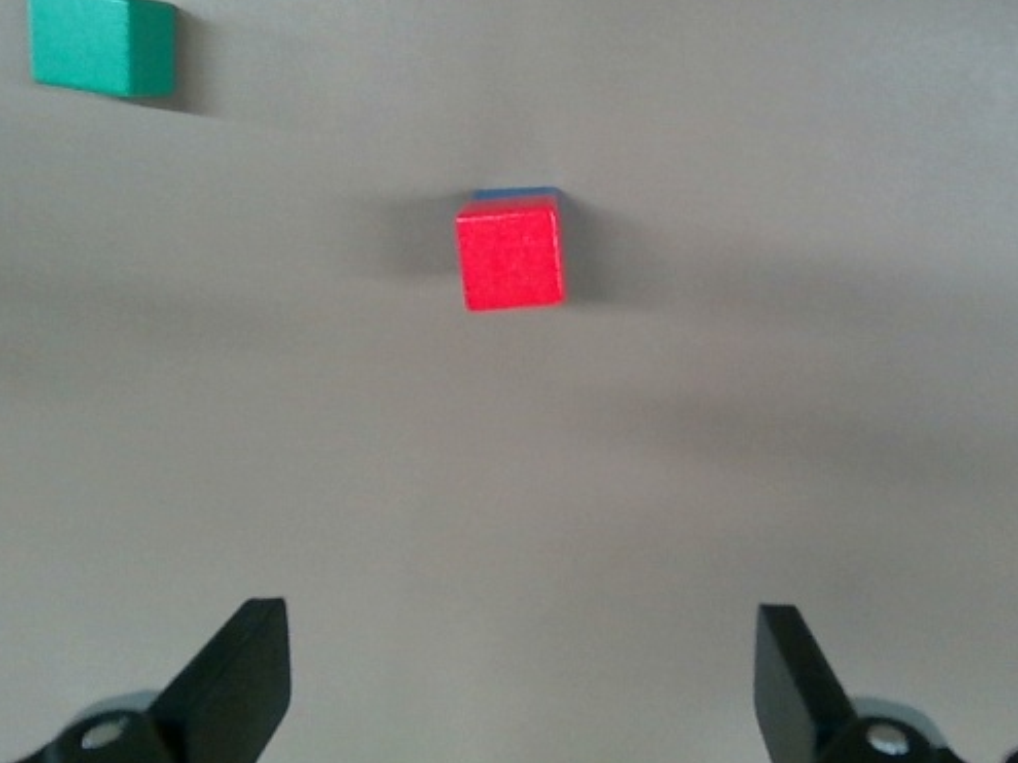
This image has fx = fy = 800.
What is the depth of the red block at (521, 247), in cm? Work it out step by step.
Real size ≈ 5.1 cm
Endpoints: (459, 253), (562, 244)
Size in the image = √((562 - 459)² + (253 - 244)²) = 103 px
Distance from the camera = focal length × real size / size in the image = 800 × 5.1 / 103 = 39.6 cm
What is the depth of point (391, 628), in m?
0.57
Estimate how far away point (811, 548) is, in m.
0.56
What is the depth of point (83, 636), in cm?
56.2
